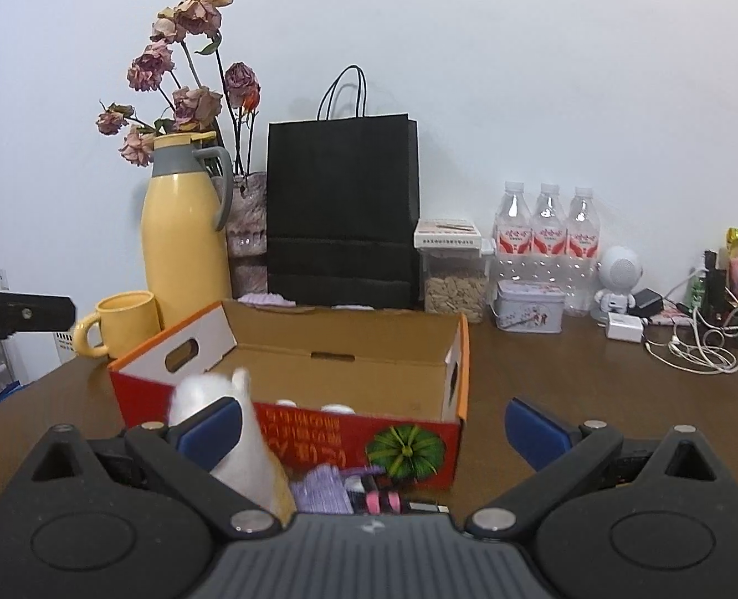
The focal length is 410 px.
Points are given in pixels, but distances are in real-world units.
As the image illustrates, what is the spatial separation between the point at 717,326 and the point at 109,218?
1391 mm

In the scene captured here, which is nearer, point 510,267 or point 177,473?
point 177,473

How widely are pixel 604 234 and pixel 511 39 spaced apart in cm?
38.7

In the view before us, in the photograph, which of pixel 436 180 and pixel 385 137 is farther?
pixel 436 180

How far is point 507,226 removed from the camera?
0.659 meters

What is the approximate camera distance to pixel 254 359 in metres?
0.526

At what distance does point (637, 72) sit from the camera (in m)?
0.542

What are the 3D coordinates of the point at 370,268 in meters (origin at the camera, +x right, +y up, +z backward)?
(0.003, 0.049, -0.662)

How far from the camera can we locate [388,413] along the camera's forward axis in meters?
0.411

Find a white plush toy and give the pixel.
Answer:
[244,444]

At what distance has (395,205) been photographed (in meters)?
0.621

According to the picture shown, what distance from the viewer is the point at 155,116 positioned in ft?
2.644

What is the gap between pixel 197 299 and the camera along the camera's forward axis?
591 millimetres

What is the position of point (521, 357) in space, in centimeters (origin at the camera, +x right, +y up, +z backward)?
(20.4, -7.8, -52.4)

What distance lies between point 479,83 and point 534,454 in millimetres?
688

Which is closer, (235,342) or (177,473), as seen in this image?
(177,473)

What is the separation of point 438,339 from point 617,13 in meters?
0.678

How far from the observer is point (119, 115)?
0.636 meters
